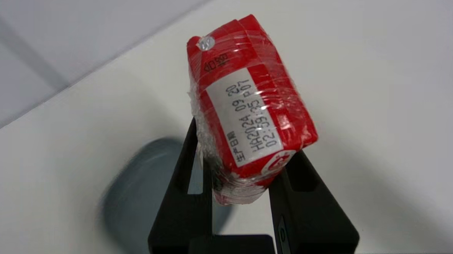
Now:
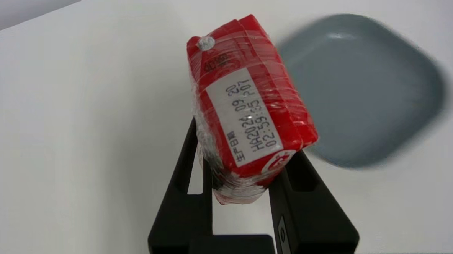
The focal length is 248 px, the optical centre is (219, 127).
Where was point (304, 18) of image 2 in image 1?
[167, 133]
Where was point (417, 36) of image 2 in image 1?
hidden
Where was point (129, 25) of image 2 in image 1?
[22, 166]
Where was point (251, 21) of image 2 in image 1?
on the gripper
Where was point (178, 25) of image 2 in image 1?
[66, 158]
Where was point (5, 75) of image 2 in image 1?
out of view
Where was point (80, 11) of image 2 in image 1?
out of view
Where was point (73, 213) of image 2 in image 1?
out of view
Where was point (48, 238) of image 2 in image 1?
out of view
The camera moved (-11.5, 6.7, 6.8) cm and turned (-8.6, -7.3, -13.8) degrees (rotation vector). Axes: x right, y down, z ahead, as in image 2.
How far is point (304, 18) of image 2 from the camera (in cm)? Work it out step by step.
Match in image 1: (167, 133)
Lens distortion: small
Corrected for the turn = (167, 133) rotated by (8.6, 7.3, 13.8) degrees = (203, 87)
Parallax in x = 203 - 304 = -101 px
Pixels from centre = 203 - 219 = -16 px
Depth = (focal length · move right - pixels from centre · move ahead) / parallax = (248 · (-11.5) - (-16) · 6.8) / (-101) = (-2852 - (-108.8)) / (-101) = -2743.2 / (-101) = 27.2 cm
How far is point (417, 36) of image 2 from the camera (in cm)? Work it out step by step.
Match in image 1: hidden, so can't triangulate
Depth ≈ 24.7 cm
